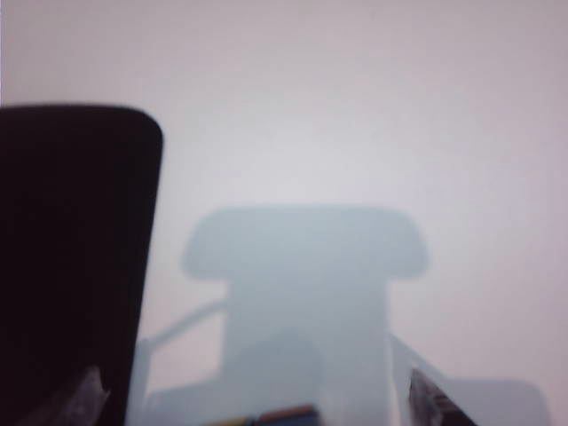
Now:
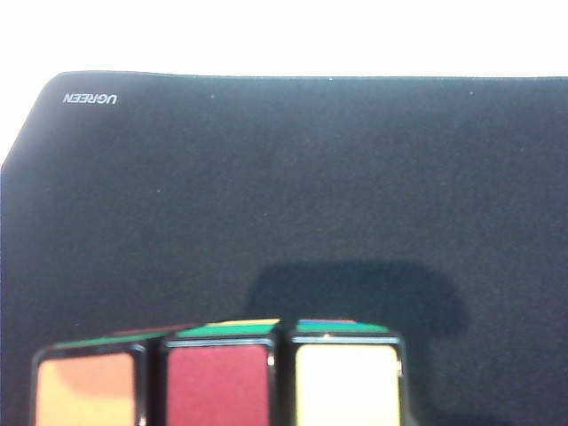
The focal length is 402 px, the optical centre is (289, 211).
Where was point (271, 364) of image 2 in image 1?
out of view
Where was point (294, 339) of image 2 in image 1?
moved
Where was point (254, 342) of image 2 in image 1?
moved
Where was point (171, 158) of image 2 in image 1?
out of view
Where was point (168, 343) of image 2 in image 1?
moved
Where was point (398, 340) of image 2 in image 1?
moved
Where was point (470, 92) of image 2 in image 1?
out of view
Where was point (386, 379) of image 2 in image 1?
moved
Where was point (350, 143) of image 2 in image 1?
out of view
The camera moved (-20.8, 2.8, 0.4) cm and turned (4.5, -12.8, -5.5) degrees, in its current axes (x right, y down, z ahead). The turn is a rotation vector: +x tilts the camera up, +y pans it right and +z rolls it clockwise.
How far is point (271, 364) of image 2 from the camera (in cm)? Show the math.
Same point in image 1: out of view, so can't triangulate
Depth ≈ 6.6 cm
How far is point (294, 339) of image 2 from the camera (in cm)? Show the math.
Same point in image 1: it moved, so can't triangulate
Depth ≈ 6.6 cm
